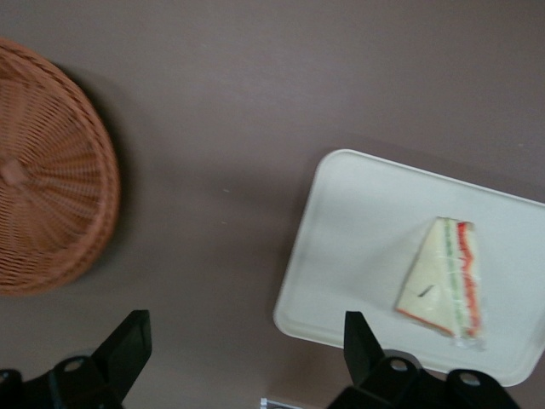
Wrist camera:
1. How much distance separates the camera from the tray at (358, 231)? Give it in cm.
About 42.7 centimeters.
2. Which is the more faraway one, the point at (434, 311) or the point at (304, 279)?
The point at (304, 279).
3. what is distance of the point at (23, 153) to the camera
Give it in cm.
About 39.8 centimeters.
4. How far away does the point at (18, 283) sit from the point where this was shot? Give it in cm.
About 40.0 centimeters.
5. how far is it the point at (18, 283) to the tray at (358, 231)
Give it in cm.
About 42.6 centimeters.
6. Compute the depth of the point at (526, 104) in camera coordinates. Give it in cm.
About 38.5 centimeters.
